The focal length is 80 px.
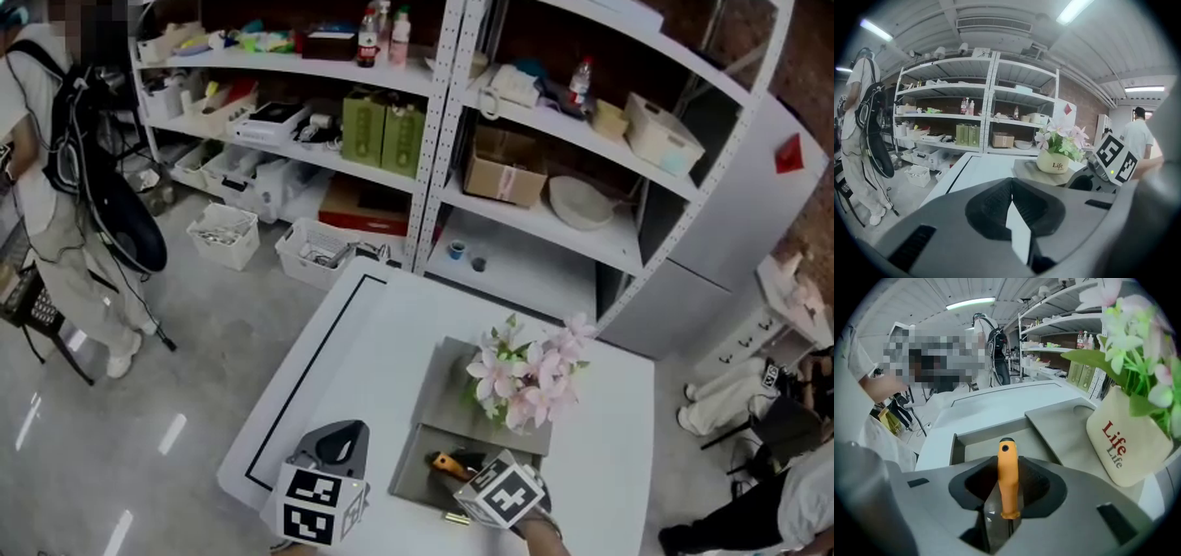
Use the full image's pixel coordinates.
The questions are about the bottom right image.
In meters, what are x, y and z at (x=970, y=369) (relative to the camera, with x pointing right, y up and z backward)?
(-0.068, 0.087, -0.130)

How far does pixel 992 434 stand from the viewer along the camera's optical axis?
152 millimetres

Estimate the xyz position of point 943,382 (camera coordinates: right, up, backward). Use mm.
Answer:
(-141, 76, -143)

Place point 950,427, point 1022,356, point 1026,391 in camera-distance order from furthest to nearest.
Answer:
point 1022,356, point 1026,391, point 950,427

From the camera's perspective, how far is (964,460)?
12.7cm

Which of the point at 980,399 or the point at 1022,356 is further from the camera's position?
the point at 1022,356

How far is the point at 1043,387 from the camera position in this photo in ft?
1.150

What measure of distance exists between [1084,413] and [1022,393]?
8.69 inches

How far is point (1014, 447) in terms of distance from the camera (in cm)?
10.5

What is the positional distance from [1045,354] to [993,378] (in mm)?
1656

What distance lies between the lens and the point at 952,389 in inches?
6.53

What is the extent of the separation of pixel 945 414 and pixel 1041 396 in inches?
13.76

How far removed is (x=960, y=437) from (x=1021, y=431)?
117mm

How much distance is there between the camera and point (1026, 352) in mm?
1874

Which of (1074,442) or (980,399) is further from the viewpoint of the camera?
(980,399)

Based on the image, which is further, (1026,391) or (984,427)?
(1026,391)

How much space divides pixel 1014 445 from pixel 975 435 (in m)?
0.076

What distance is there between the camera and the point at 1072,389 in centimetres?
32.4

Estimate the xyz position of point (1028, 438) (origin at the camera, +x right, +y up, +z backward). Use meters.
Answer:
(0.040, -0.042, -0.153)

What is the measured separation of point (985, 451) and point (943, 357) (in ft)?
0.568

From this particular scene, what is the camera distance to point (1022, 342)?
1424mm

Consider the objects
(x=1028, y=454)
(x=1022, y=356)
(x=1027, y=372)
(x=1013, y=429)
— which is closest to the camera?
(x=1028, y=454)

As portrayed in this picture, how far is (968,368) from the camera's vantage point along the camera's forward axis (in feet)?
0.414
